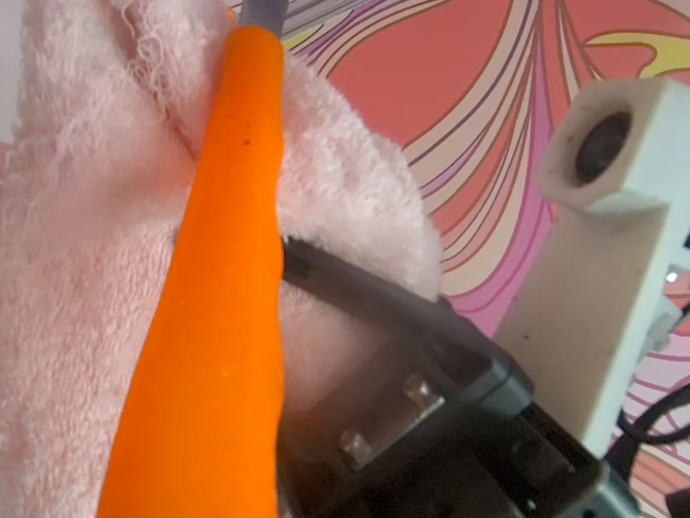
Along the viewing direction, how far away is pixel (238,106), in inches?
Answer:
~5 in
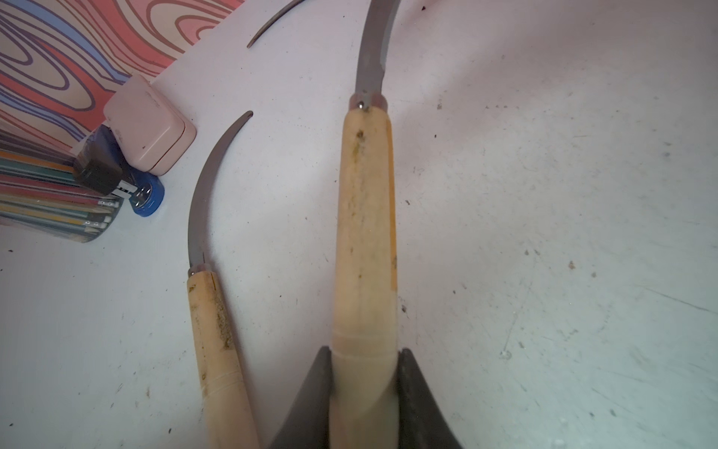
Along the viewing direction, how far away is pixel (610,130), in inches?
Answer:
~6 in
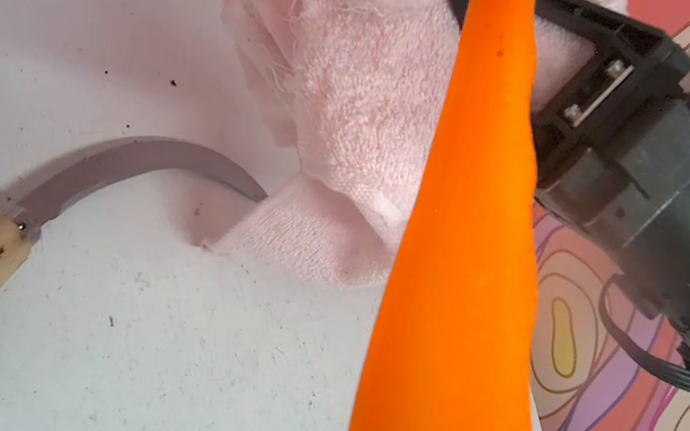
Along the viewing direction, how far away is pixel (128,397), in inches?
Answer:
~10 in
